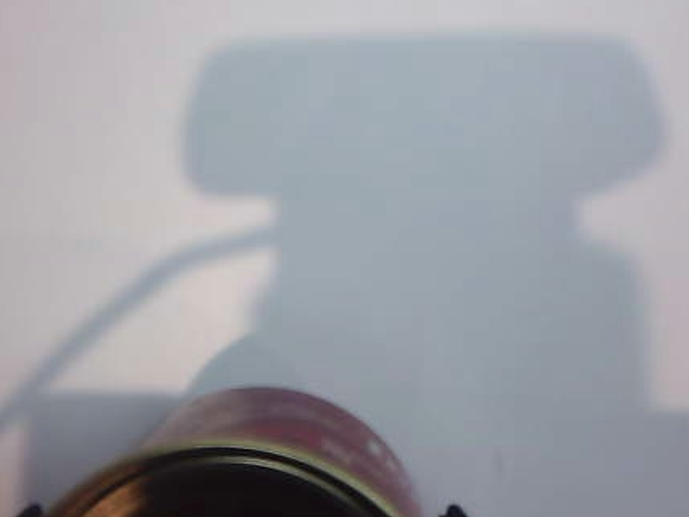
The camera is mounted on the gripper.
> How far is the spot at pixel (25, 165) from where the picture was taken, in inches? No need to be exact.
approximately 5 inches
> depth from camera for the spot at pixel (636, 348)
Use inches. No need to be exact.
approximately 5 inches
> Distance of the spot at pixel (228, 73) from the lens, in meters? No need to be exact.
approximately 0.12 meters
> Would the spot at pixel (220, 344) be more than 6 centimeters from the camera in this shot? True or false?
true
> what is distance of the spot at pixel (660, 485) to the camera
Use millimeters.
approximately 124 millimeters
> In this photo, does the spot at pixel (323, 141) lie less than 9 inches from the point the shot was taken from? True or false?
true
